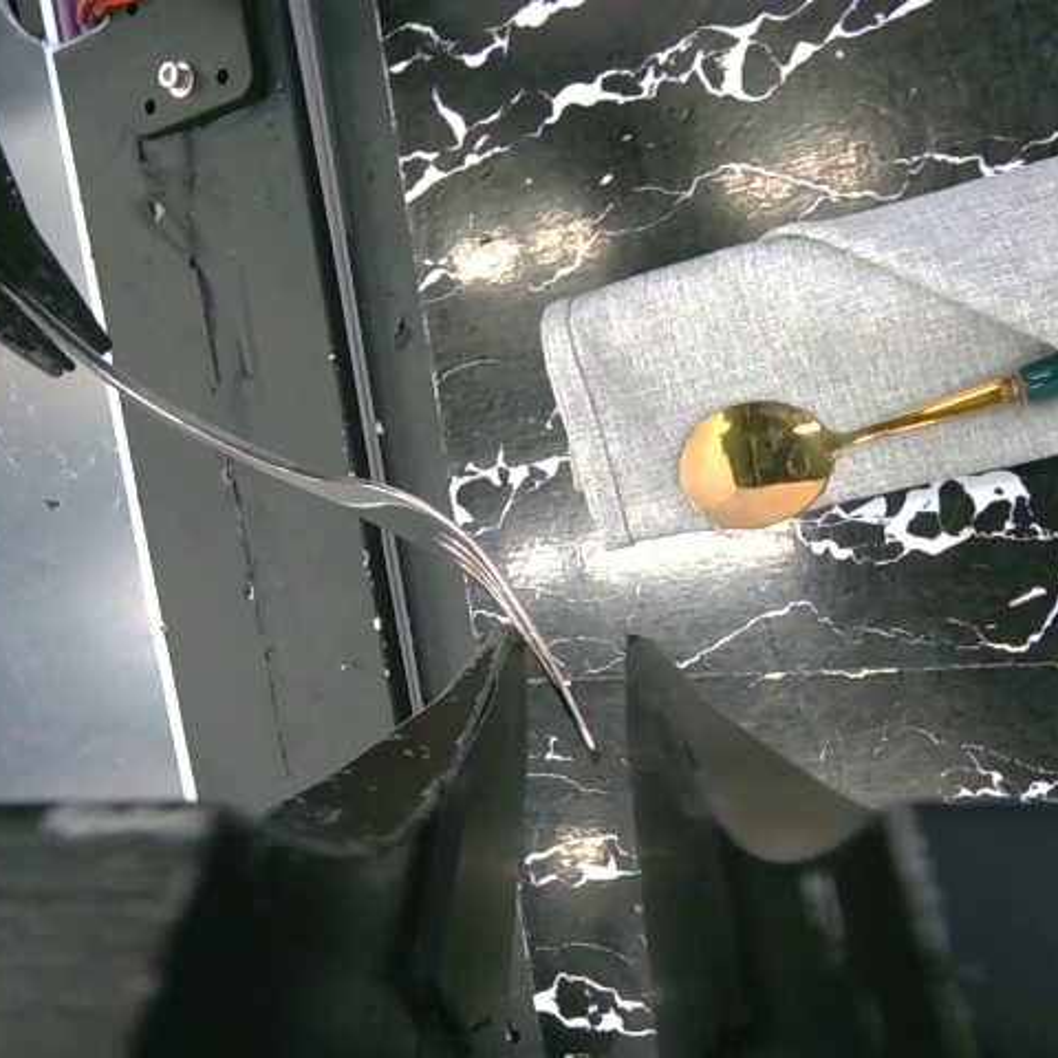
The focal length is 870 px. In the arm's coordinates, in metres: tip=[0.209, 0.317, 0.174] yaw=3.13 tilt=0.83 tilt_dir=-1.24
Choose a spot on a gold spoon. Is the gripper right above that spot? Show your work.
Gold spoon: pixel (754, 463)
Where the gripper would land: (738, 545)
Error right in the picture: about 0.012 m
Error up in the picture: about 0.029 m
Picture right, in the arm's axes = (cos(yaw), sin(yaw)) = (cos(3.13), sin(3.13)) = (-1.000, 0.012)
Picture up, in the arm's axes = (-sin(yaw), cos(yaw)) = (-0.012, -1.000)
Move = error right * picture right + error up * picture up = 0.012 * (-1.000, 0.012) + 0.029 * (-0.012, -1.000) = (-0.012, -0.029) m
New position = tip + move = (0.209, 0.317) + (-0.012, -0.029) = (0.197, 0.288) m
Length of the move = sqrt((-0.012)^2 + (-0.029)^2) = 0.031 m
Lined up (within 0.02 m)? 0.031 >= 0.02, so no
